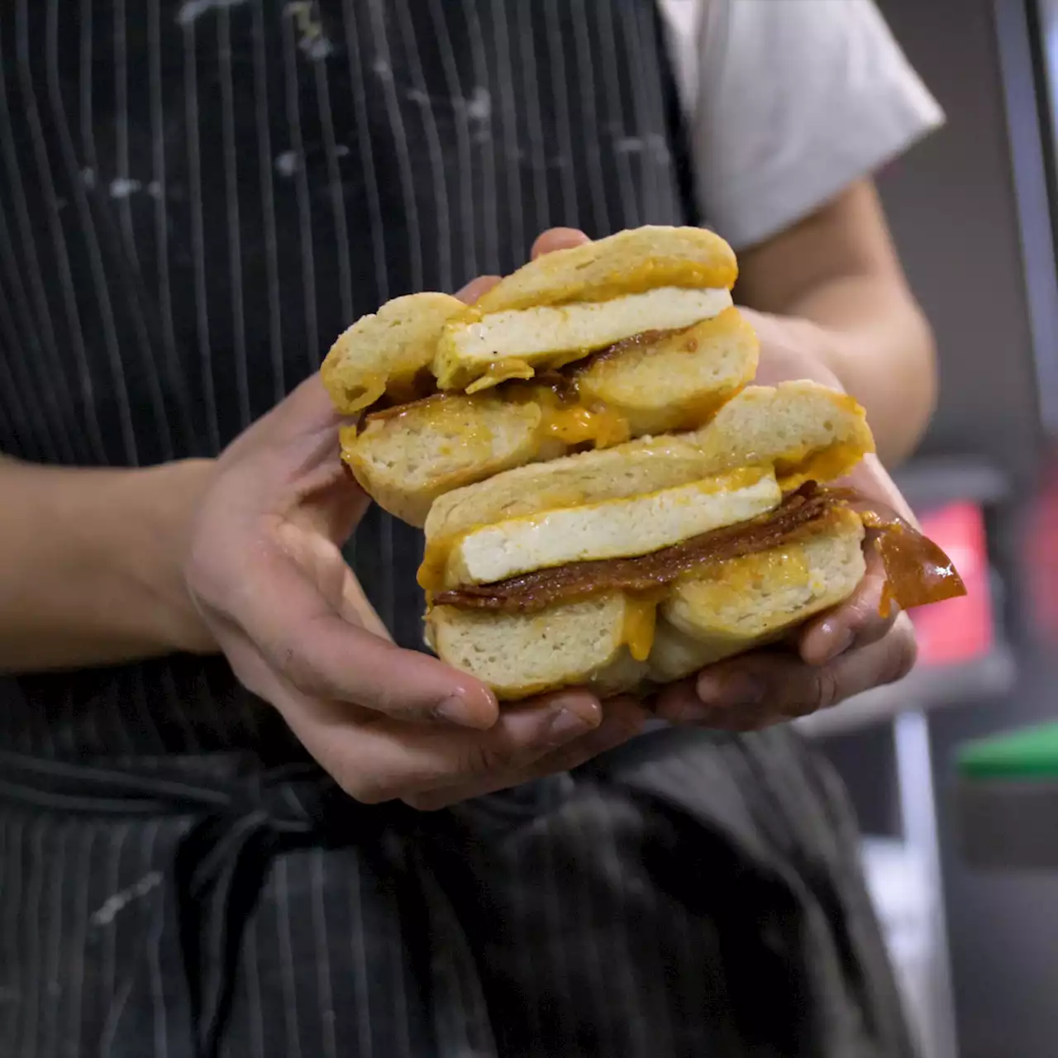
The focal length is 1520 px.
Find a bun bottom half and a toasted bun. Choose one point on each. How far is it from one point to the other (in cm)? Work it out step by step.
Bun bottom half: at (677, 619), depth ≈ 36.2 cm
Toasted bun: at (677, 458), depth ≈ 36.8 cm
Offset in the image plane ≈ 3.8 cm
Depth offset = 36.8 - 36.2 = 0.6 cm
Straight-line distance = sqrt(offset in the image plane^2 + depth offset^2) = sqrt(3.8^2 + 0.6^2) = 3.8 cm
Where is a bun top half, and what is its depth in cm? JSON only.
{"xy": [533, 340], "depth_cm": 36.0}
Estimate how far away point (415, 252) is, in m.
0.46
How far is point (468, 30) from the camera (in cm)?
47.1
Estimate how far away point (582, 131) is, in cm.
48.3
